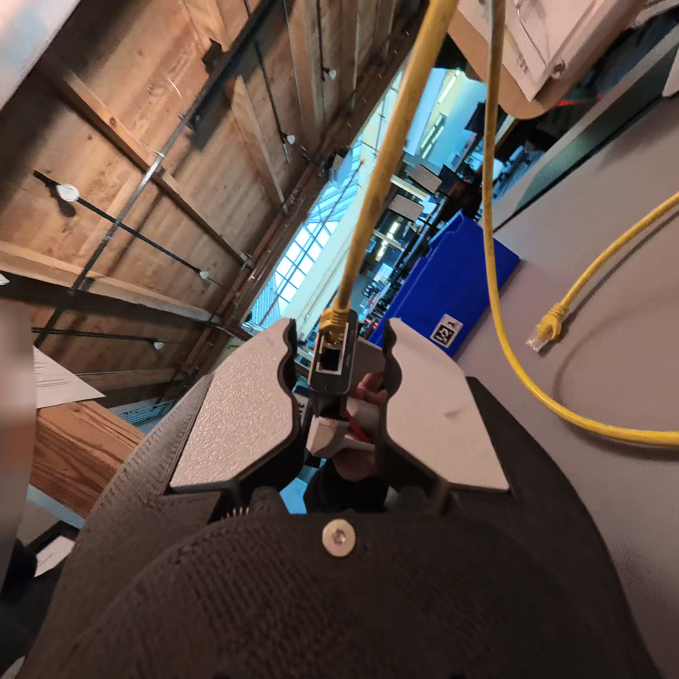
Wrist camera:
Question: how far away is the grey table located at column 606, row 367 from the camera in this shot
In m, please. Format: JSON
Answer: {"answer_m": 0.169}

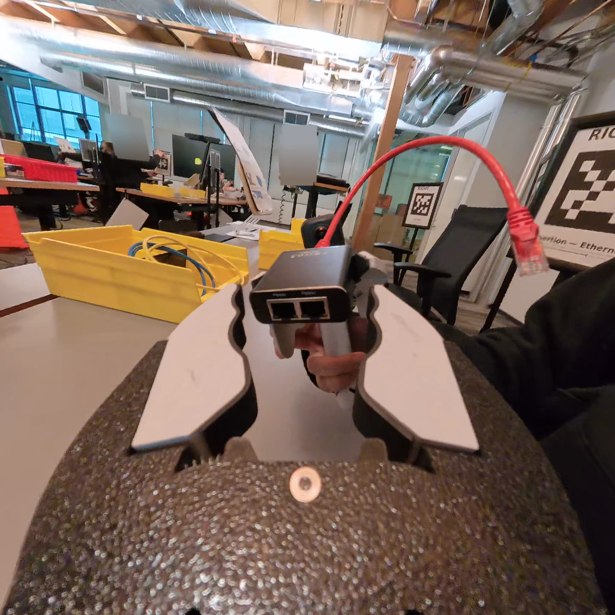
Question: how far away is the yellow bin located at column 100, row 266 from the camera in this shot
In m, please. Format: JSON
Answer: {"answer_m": 0.396}

